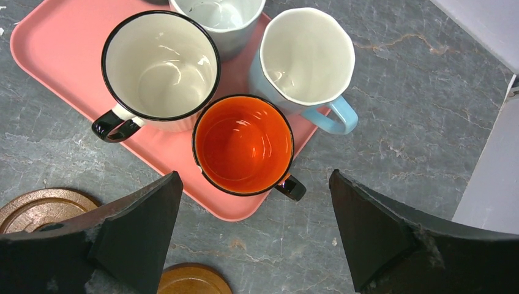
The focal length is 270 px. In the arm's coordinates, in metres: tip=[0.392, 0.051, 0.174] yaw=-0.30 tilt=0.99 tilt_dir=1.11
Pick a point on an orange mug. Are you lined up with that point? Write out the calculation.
Orange mug: pixel (242, 131)
Where the gripper would land if it went straight down: (224, 174)
Offset right in the image: about 0.020 m
Offset up in the image: about 0.049 m
Image right, in the arm's axes = (cos(yaw), sin(yaw)) = (cos(-0.30), sin(-0.30)) = (0.955, -0.296)
Image up, in the arm's axes = (-sin(yaw), cos(yaw)) = (0.296, 0.955)
Move = offset right * image right + offset up * image up = 0.020 * (0.955, -0.296) + 0.049 * (0.296, 0.955) = (0.034, 0.041) m
New position = tip + move = (0.392, 0.051) + (0.034, 0.041) = (0.426, 0.092) m
Distance to move = sqrt(0.034^2 + 0.041^2) = 0.053 m
Lined up (within 0.02 m)? 0.053 >= 0.02, so no
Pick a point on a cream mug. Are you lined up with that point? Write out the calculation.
Cream mug: pixel (161, 70)
Where the gripper would land if it went straight down: (224, 174)
Offset right in the image: about -0.071 m
Offset up in the image: about 0.115 m
Image right, in the arm's axes = (cos(yaw), sin(yaw)) = (cos(-0.30), sin(-0.30)) = (0.955, -0.296)
Image up, in the arm's axes = (-sin(yaw), cos(yaw)) = (0.296, 0.955)
Move = offset right * image right + offset up * image up = -0.071 * (0.955, -0.296) + 0.115 * (0.296, 0.955) = (-0.034, 0.131) m
New position = tip + move = (0.392, 0.051) + (-0.034, 0.131) = (0.358, 0.182) m
Distance to move = sqrt((-0.034)^2 + 0.131^2) = 0.135 m
Lined up (within 0.02 m)? 0.135 >= 0.02, so no
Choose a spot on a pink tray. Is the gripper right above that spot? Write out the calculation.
Pink tray: pixel (58, 37)
Where the gripper would land if it went straight down: (224, 174)
Offset right in the image: about -0.175 m
Offset up in the image: about 0.144 m
Image right, in the arm's axes = (cos(yaw), sin(yaw)) = (cos(-0.30), sin(-0.30)) = (0.955, -0.296)
Image up, in the arm's axes = (-sin(yaw), cos(yaw)) = (0.296, 0.955)
Move = offset right * image right + offset up * image up = -0.175 * (0.955, -0.296) + 0.144 * (0.296, 0.955) = (-0.125, 0.189) m
New position = tip + move = (0.392, 0.051) + (-0.125, 0.189) = (0.267, 0.240) m
Distance to move = sqrt((-0.125)^2 + 0.189^2) = 0.227 m
Lined up (within 0.02 m)? 0.227 >= 0.02, so no
